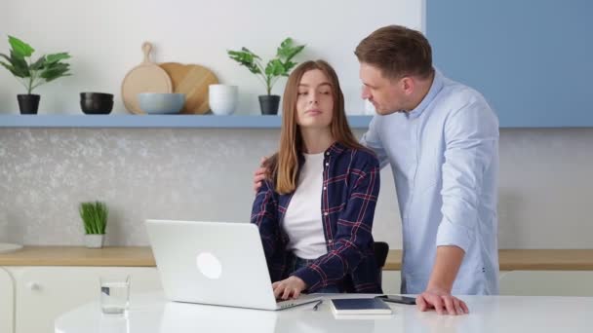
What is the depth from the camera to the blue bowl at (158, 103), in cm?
386.7
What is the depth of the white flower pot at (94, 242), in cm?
400.8
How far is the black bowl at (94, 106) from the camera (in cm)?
387.2
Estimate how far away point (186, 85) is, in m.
4.039
